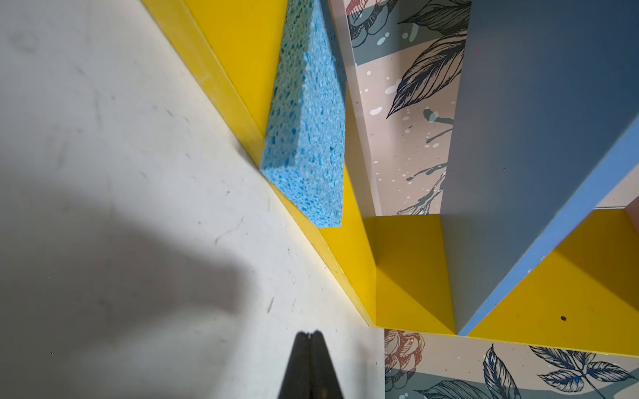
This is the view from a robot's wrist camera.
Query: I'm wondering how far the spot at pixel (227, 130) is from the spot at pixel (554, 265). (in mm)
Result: 494 millimetres
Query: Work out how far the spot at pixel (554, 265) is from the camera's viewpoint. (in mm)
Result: 390 millimetres
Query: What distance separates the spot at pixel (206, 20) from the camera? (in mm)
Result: 80 millimetres
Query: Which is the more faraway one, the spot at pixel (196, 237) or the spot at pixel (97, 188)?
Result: the spot at pixel (196, 237)
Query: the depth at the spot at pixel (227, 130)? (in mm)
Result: 107 millimetres
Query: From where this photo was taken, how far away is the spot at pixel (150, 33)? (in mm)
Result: 74 millimetres
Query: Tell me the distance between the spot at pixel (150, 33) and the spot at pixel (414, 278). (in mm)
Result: 472 millimetres
